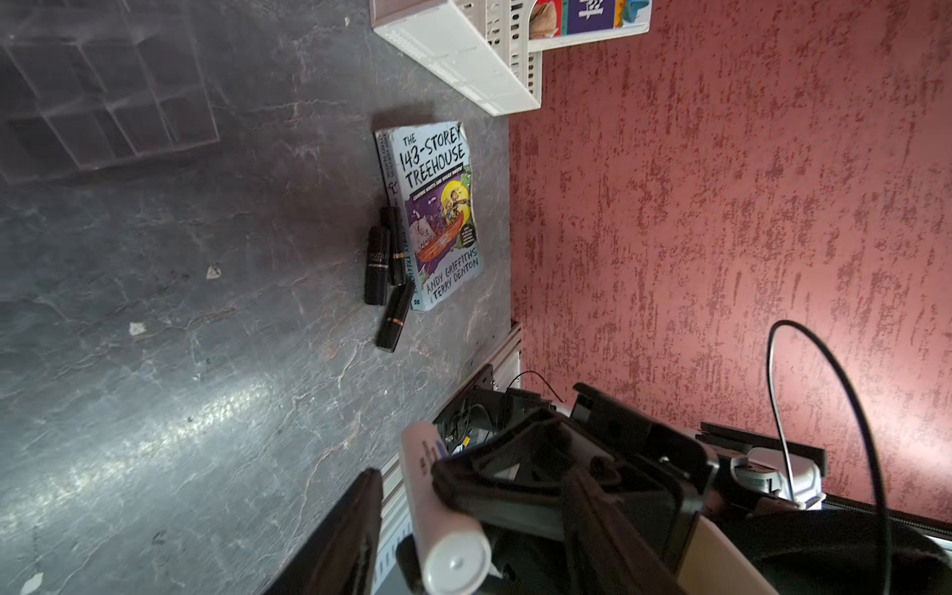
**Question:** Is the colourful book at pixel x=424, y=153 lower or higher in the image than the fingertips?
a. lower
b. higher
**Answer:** b

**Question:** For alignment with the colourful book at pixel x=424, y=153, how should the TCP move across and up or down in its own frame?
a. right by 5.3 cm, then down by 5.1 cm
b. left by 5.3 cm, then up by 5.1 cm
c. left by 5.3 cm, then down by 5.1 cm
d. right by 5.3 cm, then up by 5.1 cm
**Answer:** b

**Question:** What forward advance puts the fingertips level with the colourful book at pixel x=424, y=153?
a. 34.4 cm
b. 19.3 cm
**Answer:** a

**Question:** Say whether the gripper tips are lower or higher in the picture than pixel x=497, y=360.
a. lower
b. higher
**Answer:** a

